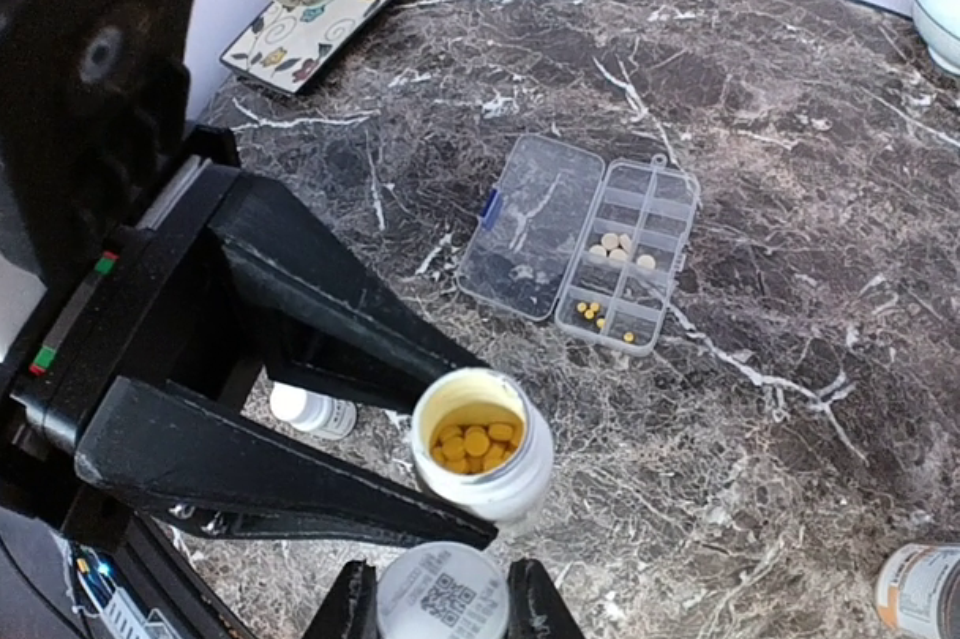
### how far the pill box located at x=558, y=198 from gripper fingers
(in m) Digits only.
0.324

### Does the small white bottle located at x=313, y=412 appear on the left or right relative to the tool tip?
left

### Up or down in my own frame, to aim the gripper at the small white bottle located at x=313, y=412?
down

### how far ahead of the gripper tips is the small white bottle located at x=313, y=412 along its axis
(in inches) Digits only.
8.1

